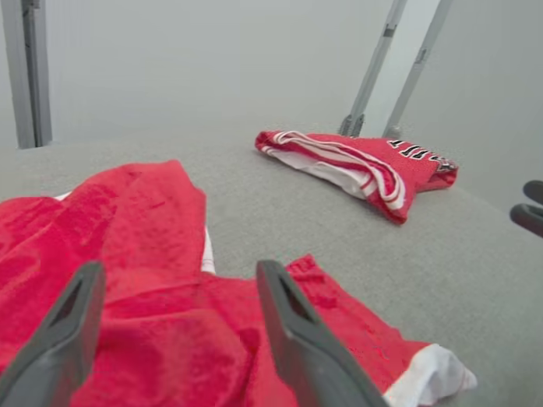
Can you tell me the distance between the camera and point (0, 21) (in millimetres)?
502

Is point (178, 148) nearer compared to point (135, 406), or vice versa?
point (135, 406)

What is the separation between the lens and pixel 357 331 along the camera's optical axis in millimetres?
246

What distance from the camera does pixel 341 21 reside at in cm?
104.9

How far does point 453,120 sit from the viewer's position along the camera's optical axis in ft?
3.688

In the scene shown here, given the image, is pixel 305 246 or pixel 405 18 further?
pixel 405 18

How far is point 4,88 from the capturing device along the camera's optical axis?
54.6 centimetres

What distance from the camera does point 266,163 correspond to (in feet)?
1.515

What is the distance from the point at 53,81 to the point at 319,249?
1.795 feet

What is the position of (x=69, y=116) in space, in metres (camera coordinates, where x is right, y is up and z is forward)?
(-0.365, 0.161, 0.653)

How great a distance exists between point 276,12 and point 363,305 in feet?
2.538

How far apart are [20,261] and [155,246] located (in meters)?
0.070

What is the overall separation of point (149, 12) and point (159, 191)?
588 mm

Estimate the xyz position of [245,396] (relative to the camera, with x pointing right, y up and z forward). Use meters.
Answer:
(-0.010, -0.079, 0.156)

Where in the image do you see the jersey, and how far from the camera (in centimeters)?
[361,163], 43.2 centimeters

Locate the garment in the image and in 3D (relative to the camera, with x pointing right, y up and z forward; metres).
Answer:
[174,368], at (-0.036, -0.063, 0.140)

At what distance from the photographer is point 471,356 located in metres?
0.295

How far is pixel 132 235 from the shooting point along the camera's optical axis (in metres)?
0.194

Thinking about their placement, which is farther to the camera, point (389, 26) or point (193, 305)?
point (389, 26)
